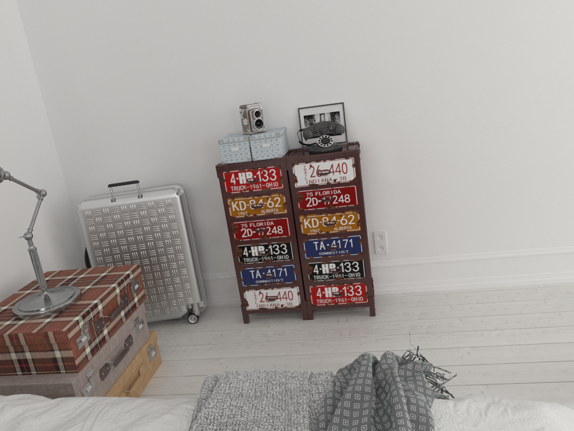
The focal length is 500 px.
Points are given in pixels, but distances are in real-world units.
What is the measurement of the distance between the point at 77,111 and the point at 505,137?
244cm

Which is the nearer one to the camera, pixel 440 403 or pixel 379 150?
pixel 440 403

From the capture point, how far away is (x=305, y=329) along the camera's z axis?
2.72 metres

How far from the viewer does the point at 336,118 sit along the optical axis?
274 cm

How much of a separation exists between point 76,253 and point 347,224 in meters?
1.74

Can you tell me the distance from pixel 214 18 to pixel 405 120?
1.17 m

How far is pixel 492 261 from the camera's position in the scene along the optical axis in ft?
9.37

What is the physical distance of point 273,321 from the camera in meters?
2.85

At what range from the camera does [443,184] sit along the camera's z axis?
277cm

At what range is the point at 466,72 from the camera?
2.59 m

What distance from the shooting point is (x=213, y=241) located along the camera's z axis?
307cm

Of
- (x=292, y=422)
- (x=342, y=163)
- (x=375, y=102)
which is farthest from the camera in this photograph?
(x=375, y=102)

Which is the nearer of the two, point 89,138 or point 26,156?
point 26,156

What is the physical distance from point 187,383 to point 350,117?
1.62 metres

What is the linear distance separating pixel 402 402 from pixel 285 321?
5.86 feet

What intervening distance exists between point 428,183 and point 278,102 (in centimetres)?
95

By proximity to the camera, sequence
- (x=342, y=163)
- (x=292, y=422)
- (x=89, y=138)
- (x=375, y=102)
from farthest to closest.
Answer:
(x=89, y=138) > (x=375, y=102) > (x=342, y=163) > (x=292, y=422)

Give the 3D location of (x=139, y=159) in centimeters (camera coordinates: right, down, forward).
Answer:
(-88, -34, 298)

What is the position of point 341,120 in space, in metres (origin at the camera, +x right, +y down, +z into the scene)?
(0.30, -0.52, 2.73)

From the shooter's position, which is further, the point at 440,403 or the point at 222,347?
the point at 222,347

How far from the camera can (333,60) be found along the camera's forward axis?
2.66 meters

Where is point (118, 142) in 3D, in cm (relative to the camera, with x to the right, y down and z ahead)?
(-101, -43, 297)

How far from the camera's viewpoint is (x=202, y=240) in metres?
3.08
